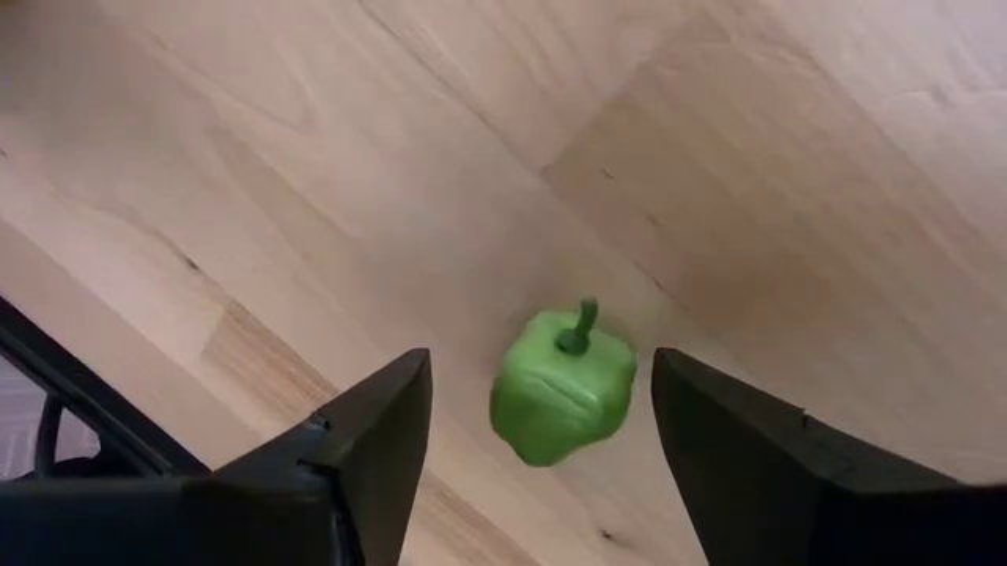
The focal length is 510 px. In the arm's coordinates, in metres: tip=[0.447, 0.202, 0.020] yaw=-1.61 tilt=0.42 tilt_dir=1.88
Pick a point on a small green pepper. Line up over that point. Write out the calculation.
Small green pepper: pixel (565, 387)
Where the gripper would land: (552, 370)
Gap right in the image ≈ 0.005 m
Gap up in the image ≈ 0.003 m
Image right, in the arm's axes = (cos(yaw), sin(yaw)) = (cos(-1.61), sin(-1.61)) = (-0.039, -0.999)
Image up, in the arm's axes = (-sin(yaw), cos(yaw)) = (0.999, -0.039)
Move = gap right × image right + gap up × image up = 0.005 × (-0.039, -0.999) + 0.003 × (0.999, -0.039) = (0.003, -0.005) m
Target = tip + move = (0.447, 0.202) + (0.003, -0.005) = (0.450, 0.197) m
Distance to move = √(0.003² + (-0.005)²) = 0.006 m
Already lined up (within 0.02 m)? 0.006 < 0.02, so yes
